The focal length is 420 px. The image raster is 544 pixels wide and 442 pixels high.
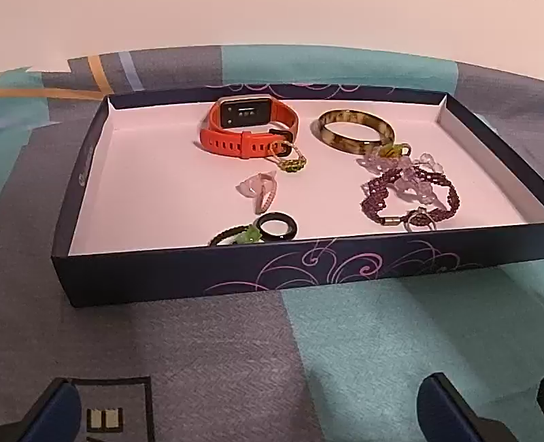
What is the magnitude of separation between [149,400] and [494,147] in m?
0.301

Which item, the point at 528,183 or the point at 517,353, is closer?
the point at 517,353

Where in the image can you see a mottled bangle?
(355, 130)

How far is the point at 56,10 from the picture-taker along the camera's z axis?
0.318 m

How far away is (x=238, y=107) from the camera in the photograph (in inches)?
12.21

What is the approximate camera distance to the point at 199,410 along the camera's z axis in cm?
14.6

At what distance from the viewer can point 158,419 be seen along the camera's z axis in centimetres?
14.1

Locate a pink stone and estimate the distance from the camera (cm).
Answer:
[259,184], 24.7 cm

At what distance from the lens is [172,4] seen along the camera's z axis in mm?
343

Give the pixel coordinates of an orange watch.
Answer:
[250, 130]

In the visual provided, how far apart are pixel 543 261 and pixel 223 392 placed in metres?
0.214

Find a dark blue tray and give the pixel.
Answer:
(313, 274)

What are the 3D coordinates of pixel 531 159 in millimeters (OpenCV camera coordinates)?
(238, -62, 329)

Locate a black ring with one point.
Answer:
(276, 228)

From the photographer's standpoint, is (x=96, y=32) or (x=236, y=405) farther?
(x=96, y=32)

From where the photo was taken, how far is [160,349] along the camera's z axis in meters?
0.167

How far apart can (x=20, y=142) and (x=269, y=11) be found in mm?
254

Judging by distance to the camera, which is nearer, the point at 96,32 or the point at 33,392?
the point at 33,392

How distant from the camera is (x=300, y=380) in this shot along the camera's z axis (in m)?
0.160

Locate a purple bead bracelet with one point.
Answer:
[408,197]

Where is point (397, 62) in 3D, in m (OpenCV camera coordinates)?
(0.130, -0.165, 0.399)

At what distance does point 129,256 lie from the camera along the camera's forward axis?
0.166 meters
